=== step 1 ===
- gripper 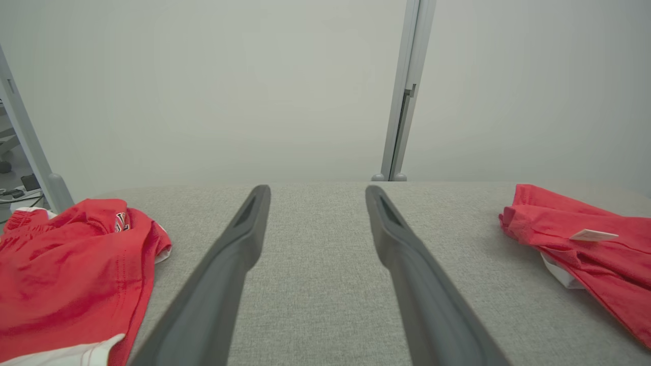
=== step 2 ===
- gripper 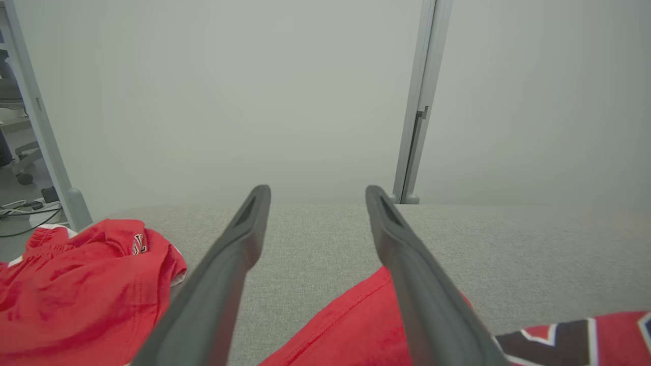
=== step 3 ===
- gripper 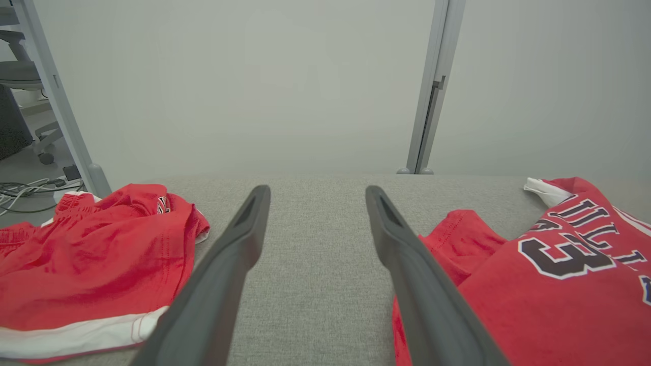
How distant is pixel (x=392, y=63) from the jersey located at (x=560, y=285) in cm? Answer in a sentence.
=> It comes to 55.5 cm.
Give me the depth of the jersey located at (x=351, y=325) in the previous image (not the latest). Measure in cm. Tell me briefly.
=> Estimated at 21.5 cm.
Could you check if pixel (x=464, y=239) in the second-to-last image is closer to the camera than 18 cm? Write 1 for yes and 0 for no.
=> 0
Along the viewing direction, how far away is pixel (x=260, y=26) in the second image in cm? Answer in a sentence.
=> It's roughly 56.1 cm from the lens.
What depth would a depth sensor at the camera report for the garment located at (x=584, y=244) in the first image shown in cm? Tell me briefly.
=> Looks like 22.4 cm.
